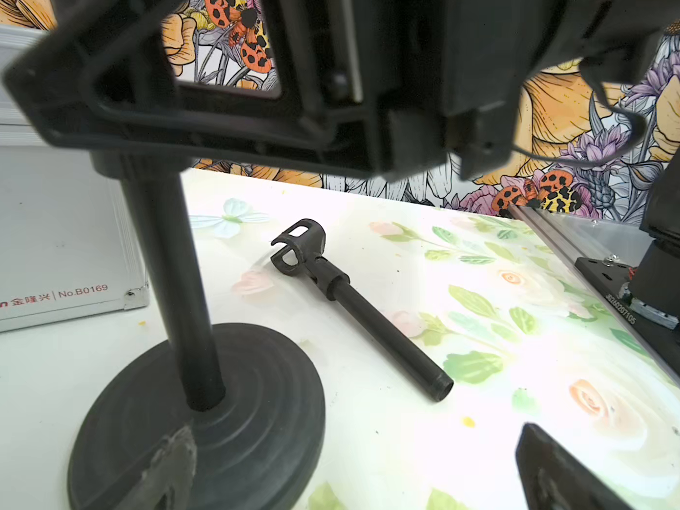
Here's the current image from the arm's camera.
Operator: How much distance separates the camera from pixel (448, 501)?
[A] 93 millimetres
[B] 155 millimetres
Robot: B
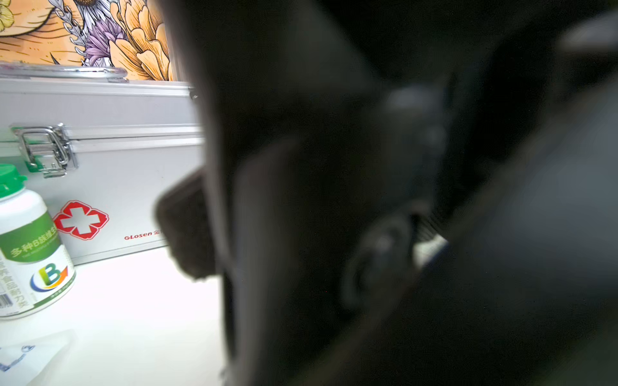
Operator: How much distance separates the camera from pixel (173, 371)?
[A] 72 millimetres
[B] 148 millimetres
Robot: B
